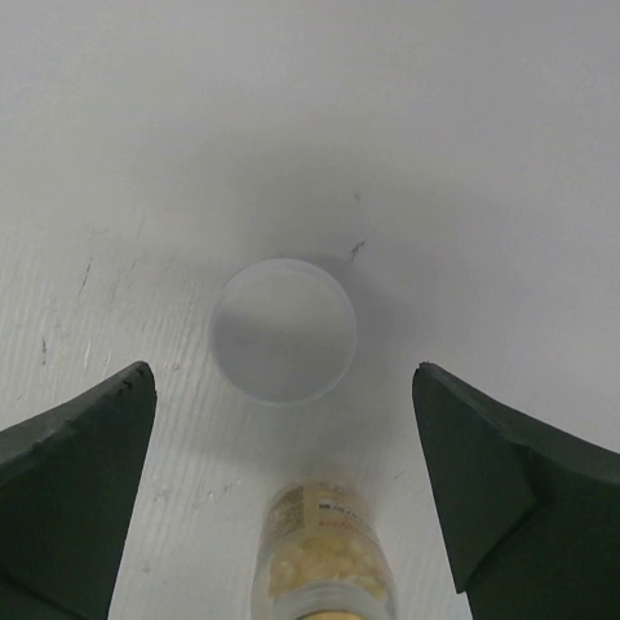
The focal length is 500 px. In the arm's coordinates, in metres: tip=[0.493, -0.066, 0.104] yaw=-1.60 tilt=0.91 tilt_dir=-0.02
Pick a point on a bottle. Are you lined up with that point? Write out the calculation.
Bottle: at (327, 562)
Going straight down, the gripper lands at: (285, 373)
Error right in the picture ≈ 0.014 m
Error up in the picture ≈ -0.061 m
Picture right, in the arm's axes = (cos(yaw), sin(yaw)) = (cos(-1.60), sin(-1.60)) = (-0.029, -1.000)
Picture up, in the arm's axes = (-sin(yaw), cos(yaw)) = (1.000, -0.029)
Move = error right × picture right + error up × picture up = 0.014 × (-0.029, -1.000) + (-0.061) × (1.000, -0.029) = (-0.061, -0.012) m
Goal = tip + move = (0.493, -0.066) + (-0.061, -0.012) = (0.432, -0.078) m
Distance to move = √((-0.061)² + (-0.012)²) = 0.062 m
Lined up (within 0.02 m)? 0.062 ≥ 0.02, so no
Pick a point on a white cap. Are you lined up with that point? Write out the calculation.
White cap: at (284, 330)
Going straight down, the gripper lands at: (285, 373)
Error right in the picture ≈ 0.001 m
Error up in the picture ≈ 0.012 m
Picture right, in the arm's axes = (cos(yaw), sin(yaw)) = (cos(-1.60), sin(-1.60)) = (-0.029, -1.000)
Picture up, in the arm's axes = (-sin(yaw), cos(yaw)) = (1.000, -0.029)
Move = error right × picture right + error up × picture up = 0.001 × (-0.029, -1.000) + 0.012 × (1.000, -0.029) = (0.012, -0.001) m
Goal = tip + move = (0.493, -0.066) + (0.012, -0.001) = (0.505, -0.067) m
Distance to move = √(0.012² + (-0.001)²) = 0.012 m
Lined up (within 0.02 m)? 0.012 < 0.02, so yes
